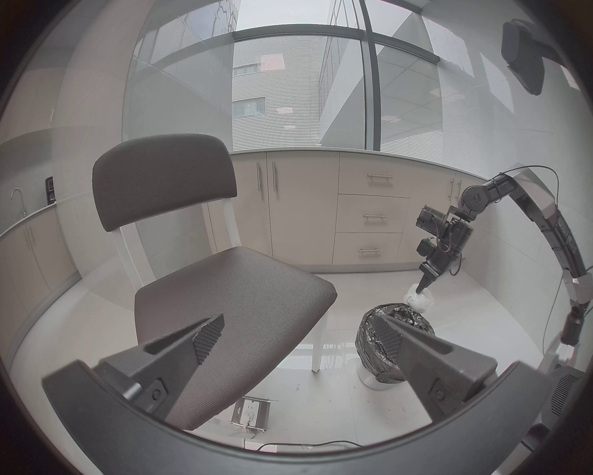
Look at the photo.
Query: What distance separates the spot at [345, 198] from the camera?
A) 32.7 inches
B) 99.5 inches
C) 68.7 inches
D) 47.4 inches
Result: A)
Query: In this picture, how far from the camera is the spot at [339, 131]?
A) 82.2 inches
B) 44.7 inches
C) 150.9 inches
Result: B)
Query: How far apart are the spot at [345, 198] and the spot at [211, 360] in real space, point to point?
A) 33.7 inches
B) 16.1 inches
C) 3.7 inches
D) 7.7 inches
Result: A)
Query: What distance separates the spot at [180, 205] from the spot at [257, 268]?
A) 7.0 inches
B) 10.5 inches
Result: B)
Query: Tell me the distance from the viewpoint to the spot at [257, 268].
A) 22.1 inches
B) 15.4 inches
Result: B)
